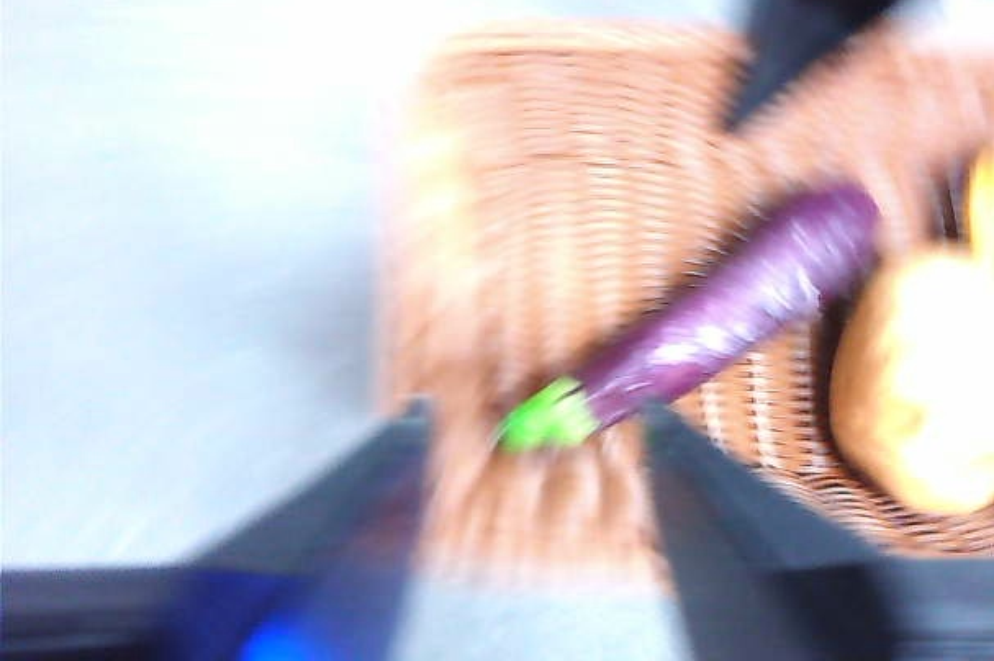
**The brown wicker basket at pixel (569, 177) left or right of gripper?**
Right

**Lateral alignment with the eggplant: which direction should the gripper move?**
Right

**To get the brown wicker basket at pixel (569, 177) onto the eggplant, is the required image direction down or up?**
Down

